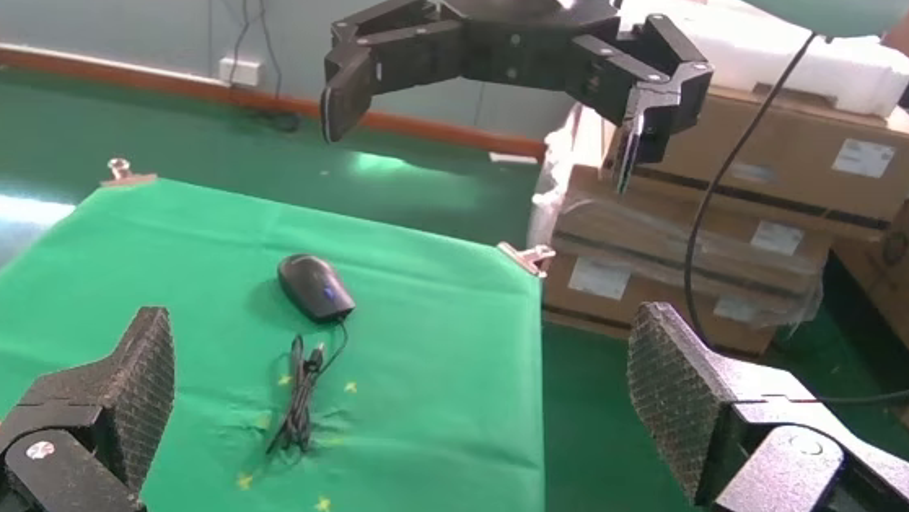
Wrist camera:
the mouse located at x=318, y=287 measured width (millimetres)	59
measured depth of the mouse located at x=318, y=287 (millimetres)	761
